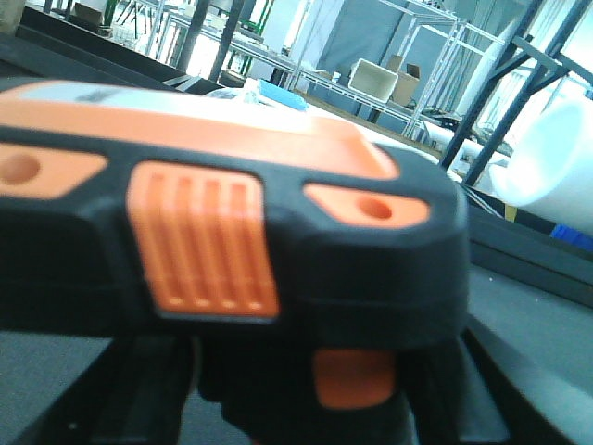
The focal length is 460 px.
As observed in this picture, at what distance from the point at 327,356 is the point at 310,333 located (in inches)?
0.80

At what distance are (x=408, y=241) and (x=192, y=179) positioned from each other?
0.103ft

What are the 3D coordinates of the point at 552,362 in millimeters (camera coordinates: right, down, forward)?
(346, 208, 625)

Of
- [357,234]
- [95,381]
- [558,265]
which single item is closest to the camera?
[357,234]

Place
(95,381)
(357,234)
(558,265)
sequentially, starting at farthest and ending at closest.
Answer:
(558,265) > (95,381) > (357,234)

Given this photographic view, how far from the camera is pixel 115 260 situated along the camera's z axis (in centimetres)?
6.3

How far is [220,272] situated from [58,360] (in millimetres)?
298

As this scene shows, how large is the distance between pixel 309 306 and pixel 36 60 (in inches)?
30.42

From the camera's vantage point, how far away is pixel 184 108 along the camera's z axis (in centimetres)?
8.6

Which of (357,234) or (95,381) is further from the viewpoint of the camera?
(95,381)

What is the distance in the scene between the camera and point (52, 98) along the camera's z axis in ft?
0.262

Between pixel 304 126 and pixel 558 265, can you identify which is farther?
pixel 558 265

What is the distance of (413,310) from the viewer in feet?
0.218

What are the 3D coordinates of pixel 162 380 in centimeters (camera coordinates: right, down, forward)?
(-2.5, 3.2, 8.5)

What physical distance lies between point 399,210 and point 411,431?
55 mm

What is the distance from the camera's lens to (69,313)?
0.067m

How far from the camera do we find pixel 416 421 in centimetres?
8.9

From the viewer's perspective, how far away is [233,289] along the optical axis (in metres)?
0.066

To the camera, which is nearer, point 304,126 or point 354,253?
point 354,253

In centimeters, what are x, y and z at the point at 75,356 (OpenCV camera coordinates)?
(-15.1, 10.1, 31.5)

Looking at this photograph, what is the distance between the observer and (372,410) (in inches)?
3.56

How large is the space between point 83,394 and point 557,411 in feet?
0.248

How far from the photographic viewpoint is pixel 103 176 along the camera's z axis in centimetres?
6.4
